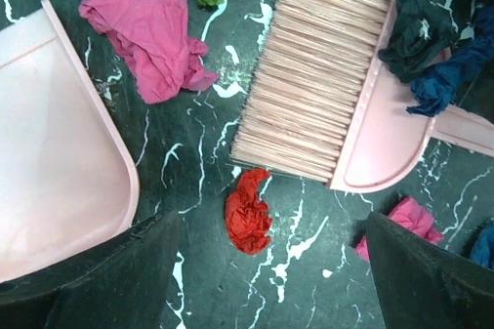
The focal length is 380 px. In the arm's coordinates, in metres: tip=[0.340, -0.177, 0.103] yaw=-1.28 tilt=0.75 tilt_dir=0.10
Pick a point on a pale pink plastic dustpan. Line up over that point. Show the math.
Pale pink plastic dustpan: pixel (55, 181)
Spot straight below the gripper: (250, 187)
Offset right in the picture: about -0.111 m
Offset up in the picture: about 0.004 m
Picture right, in the arm's axes = (cos(yaw), sin(yaw)) = (cos(-1.28), sin(-1.28)) = (0.287, -0.958)
Picture up, in the arm's axes = (-sin(yaw), cos(yaw)) = (0.958, 0.287)
Move = offset right * picture right + offset up * picture up = -0.111 * (0.287, -0.958) + 0.004 * (0.958, 0.287) = (-0.028, 0.107) m
Goal = tip + move = (0.340, -0.177) + (-0.028, 0.107) = (0.312, -0.070) m
Length of the move = sqrt((-0.028)^2 + 0.107^2) = 0.111 m
Lined up already (within 0.02 m)? 0.111 >= 0.02, so no
